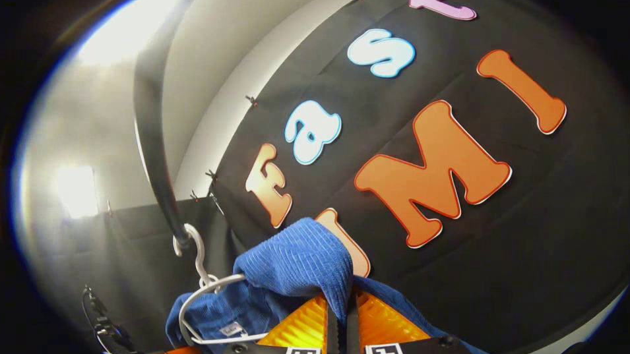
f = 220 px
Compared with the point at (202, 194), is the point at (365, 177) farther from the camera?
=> nope
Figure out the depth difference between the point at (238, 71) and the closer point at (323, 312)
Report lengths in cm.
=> 100.4
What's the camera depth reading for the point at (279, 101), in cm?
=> 87.6
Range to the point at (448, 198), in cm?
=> 46.8
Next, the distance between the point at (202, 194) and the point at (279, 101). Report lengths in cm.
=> 73.7
